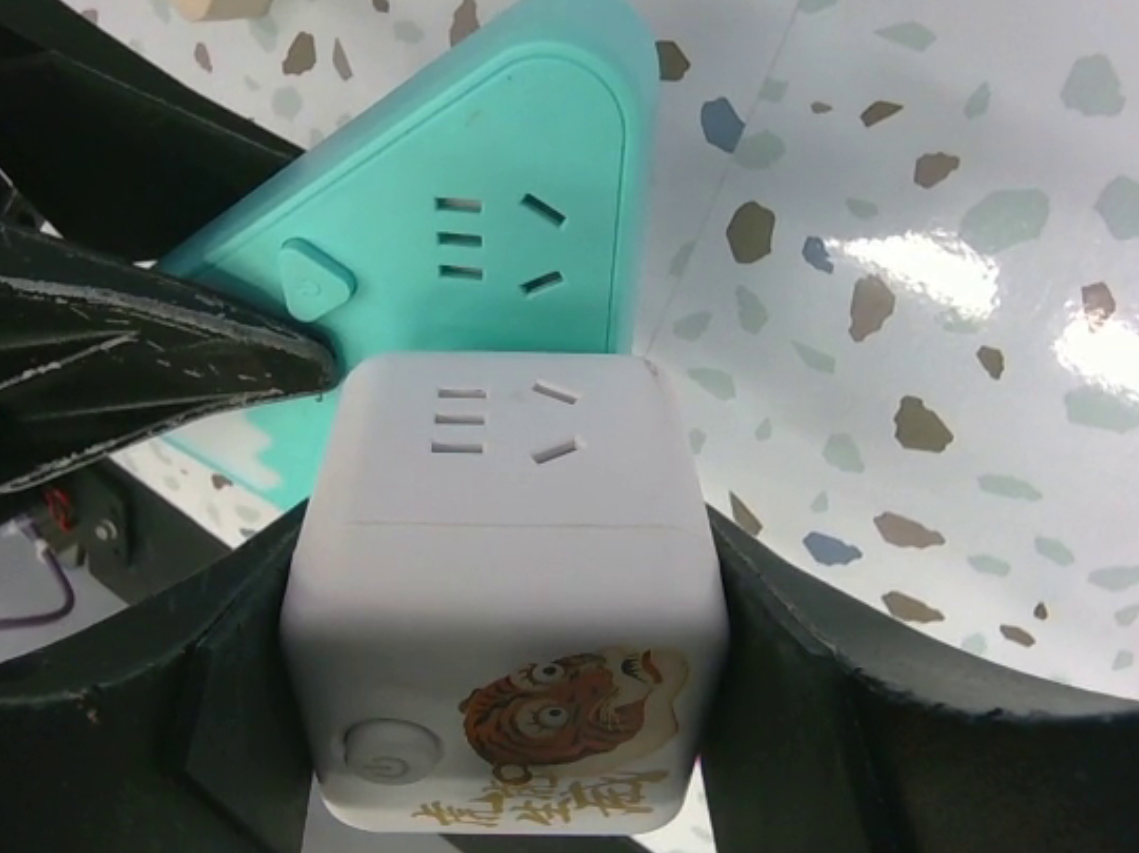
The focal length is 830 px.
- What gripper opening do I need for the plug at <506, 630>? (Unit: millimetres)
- 53 millimetres
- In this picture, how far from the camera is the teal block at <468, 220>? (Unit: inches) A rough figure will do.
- 5 inches
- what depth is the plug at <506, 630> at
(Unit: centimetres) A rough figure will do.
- 10 centimetres
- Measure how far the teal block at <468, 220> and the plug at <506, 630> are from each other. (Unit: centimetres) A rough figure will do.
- 7 centimetres
